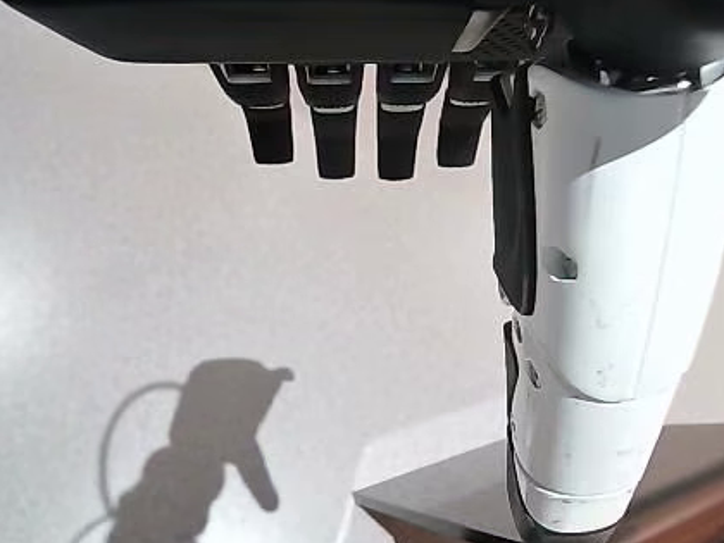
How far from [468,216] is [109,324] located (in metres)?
0.51

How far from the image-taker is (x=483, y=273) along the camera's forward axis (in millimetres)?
806

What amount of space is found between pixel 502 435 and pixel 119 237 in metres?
0.53

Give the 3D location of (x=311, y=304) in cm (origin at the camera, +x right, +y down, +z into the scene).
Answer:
(-6.5, 4.0, 72.2)

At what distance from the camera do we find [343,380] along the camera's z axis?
27.29 inches

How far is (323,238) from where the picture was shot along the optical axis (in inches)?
30.08

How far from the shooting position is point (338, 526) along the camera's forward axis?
0.63m

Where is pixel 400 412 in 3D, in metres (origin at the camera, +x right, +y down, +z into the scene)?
(0.046, 0.168, 0.697)

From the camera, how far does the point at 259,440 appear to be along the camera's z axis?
2.109 feet

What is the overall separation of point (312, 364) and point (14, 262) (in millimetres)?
359

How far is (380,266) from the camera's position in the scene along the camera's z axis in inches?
30.22

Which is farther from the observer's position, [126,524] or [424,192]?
[424,192]

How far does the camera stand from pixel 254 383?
0.67 metres

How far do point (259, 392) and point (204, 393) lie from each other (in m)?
0.06

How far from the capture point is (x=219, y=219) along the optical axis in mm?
734

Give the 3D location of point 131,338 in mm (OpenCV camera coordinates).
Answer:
(-260, 74, 649)

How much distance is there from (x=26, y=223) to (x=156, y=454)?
30.9 centimetres

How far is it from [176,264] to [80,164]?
0.596ft

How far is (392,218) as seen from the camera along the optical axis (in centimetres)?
80.5

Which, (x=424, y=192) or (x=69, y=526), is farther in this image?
(x=424, y=192)
